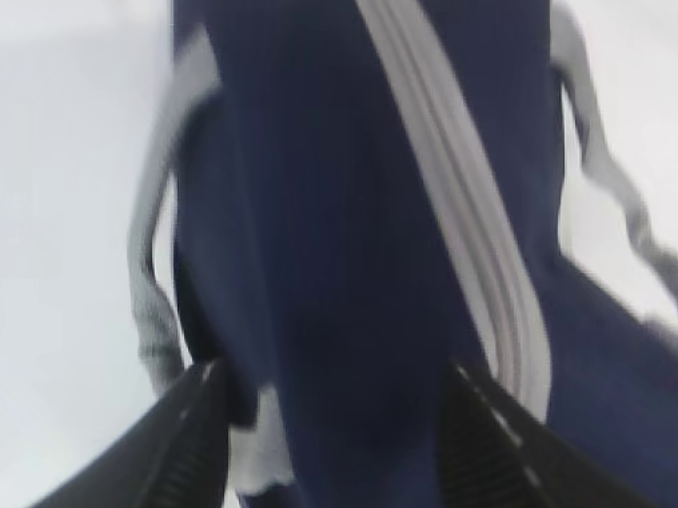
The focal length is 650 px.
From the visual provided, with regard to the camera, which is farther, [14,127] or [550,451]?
[14,127]

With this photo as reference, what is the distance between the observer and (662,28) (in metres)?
0.402

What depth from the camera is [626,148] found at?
1.285ft

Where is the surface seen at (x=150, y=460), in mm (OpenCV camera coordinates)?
(-24, 26, 83)

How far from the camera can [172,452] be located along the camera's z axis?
3.37 inches

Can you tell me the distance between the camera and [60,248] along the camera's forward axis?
1.267ft

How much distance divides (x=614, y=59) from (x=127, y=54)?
29.9cm

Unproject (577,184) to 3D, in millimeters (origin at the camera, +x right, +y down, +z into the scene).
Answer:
(139, -41, 388)

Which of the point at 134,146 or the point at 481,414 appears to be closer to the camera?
the point at 481,414

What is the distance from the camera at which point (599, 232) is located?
0.384m

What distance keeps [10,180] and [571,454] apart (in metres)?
0.388

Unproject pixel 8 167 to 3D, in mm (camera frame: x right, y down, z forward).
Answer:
(-200, -53, 393)

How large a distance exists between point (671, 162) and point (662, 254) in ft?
0.183

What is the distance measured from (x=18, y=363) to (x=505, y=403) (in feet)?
1.159

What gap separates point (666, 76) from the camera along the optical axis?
398 millimetres

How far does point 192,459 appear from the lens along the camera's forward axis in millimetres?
94

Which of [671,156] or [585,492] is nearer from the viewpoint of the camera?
[585,492]

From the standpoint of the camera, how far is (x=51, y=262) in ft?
1.266

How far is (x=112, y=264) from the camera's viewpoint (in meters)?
0.382

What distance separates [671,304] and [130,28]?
0.362m

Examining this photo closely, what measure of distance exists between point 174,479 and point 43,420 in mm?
334
